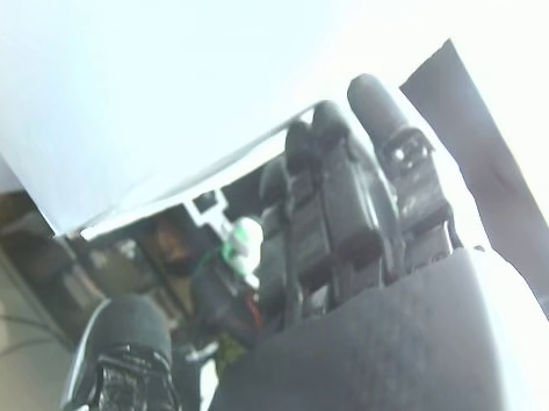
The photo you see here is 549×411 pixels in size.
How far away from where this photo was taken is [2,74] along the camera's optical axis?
9.9 cm

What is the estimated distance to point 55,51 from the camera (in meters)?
0.096

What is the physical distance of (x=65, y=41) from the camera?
9.5 centimetres

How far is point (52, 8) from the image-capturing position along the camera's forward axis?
0.311ft

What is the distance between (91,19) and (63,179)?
0.125ft

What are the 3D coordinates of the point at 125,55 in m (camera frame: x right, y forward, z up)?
(-0.034, 0.094, 0.034)

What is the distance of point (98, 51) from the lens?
0.311 ft

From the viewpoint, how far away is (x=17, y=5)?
0.096m

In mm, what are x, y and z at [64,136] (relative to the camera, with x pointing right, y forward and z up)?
(-51, 98, 17)

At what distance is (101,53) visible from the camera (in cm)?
9.5

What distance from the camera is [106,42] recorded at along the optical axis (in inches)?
3.72

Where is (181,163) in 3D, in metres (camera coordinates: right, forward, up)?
(-0.023, 0.096, 0.010)

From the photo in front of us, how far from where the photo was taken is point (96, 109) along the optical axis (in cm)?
9.6
